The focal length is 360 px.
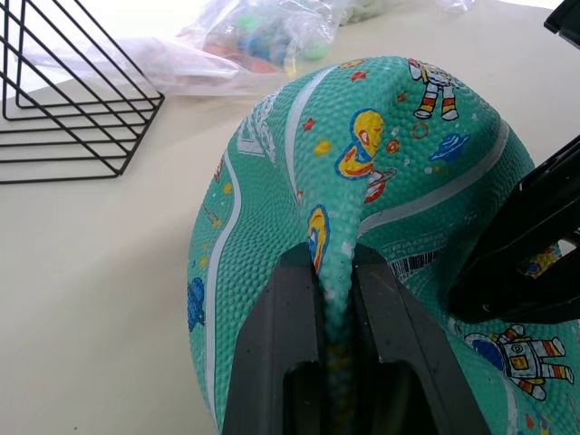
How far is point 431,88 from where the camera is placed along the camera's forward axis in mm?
109

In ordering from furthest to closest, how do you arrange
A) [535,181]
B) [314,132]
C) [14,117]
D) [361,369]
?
[14,117], [535,181], [314,132], [361,369]

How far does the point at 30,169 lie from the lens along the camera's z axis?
349 mm

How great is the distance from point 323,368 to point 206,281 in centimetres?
6.9

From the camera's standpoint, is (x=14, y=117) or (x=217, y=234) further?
(x=14, y=117)

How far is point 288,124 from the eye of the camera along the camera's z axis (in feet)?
0.32

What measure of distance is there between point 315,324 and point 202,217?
0.11m

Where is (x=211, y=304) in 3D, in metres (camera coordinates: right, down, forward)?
(-0.025, 0.027, 0.112)

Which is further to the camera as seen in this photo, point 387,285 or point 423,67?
point 423,67

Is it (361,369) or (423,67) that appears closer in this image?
(361,369)

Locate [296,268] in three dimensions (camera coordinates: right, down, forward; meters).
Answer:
(0.001, 0.010, 0.072)

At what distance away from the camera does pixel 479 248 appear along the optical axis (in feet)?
0.42

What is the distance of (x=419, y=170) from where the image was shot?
0.406ft

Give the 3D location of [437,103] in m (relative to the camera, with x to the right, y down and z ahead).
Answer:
(0.047, -0.037, 0.112)

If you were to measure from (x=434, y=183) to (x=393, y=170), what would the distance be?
0.062 ft

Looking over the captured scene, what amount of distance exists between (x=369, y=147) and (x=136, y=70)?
45.0 cm

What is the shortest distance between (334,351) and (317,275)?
0.01 metres

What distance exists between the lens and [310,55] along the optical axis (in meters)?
0.47

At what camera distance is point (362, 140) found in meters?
0.08

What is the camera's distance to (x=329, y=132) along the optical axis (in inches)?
3.26

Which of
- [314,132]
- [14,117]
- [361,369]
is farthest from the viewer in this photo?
[14,117]

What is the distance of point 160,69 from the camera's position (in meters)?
0.42
